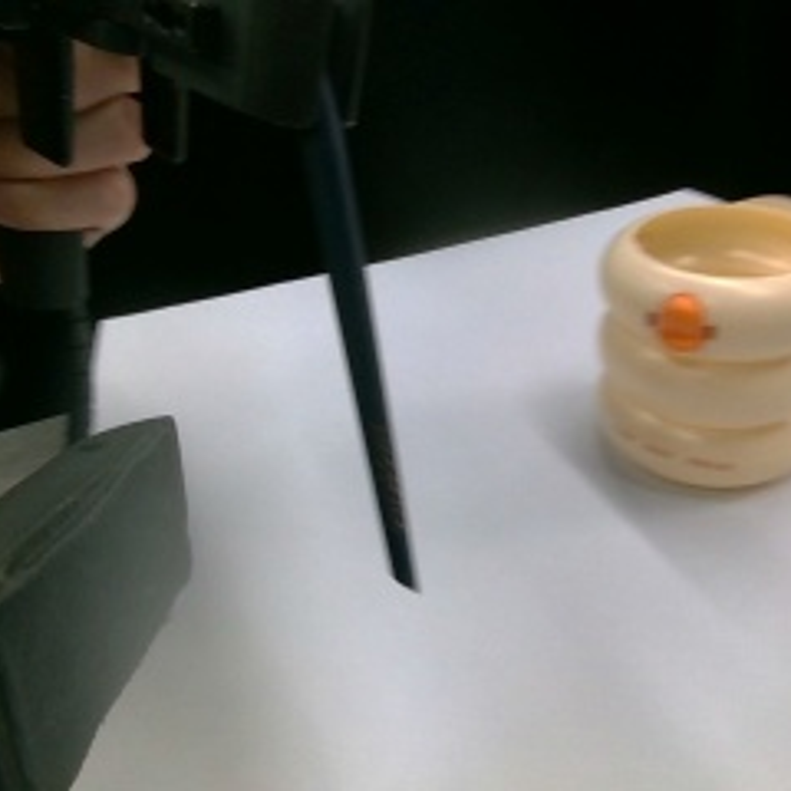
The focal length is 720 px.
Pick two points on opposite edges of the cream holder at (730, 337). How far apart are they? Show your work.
Physical span ~ 12.7 cm
Edge pixels: (730, 205), (730, 486)
Apparent span = 486 - 205 = 281 px
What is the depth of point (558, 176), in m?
0.977
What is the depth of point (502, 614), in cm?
26.7
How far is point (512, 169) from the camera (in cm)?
94.1
